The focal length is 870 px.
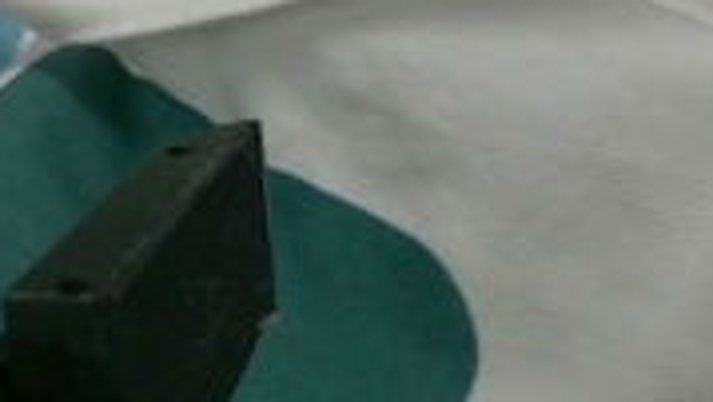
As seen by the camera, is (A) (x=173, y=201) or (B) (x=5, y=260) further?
(B) (x=5, y=260)

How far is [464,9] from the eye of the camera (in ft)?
0.51

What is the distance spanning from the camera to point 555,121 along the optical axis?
0.15 metres

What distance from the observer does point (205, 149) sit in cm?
9.3

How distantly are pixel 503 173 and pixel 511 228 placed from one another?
10 mm

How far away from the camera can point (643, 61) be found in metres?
0.15

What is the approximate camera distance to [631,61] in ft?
0.48

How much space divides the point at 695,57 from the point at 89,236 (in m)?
0.11

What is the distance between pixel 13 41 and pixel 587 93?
132mm

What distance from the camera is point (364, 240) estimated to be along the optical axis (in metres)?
0.17

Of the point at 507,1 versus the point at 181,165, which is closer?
the point at 181,165

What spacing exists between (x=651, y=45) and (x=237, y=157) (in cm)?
8.9

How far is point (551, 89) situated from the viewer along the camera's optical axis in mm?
150

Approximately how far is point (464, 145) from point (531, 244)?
2.2 centimetres

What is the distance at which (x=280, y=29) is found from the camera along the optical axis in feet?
0.54

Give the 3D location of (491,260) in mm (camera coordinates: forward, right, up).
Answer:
(158, 25, -11)

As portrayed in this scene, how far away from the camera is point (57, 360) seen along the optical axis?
0.07m

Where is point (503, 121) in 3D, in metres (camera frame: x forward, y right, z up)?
(0.152, 0.026, 0.014)

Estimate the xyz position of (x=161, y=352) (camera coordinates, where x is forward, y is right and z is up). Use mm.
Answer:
(77, -16, -12)
